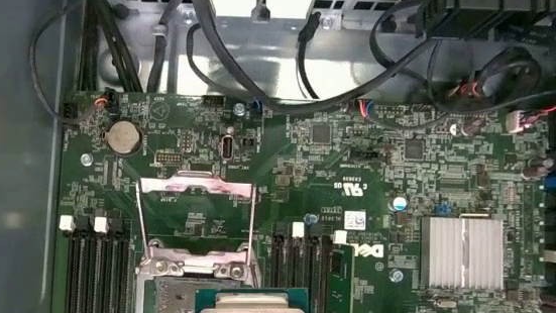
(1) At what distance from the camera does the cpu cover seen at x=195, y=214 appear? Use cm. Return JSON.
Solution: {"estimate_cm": 24.8}
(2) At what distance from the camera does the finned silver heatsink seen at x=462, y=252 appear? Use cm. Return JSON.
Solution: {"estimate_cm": 23.2}
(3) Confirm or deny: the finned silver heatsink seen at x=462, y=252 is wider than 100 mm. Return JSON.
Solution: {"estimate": false}
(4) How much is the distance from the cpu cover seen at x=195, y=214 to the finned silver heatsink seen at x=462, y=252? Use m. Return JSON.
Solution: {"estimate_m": 0.160}
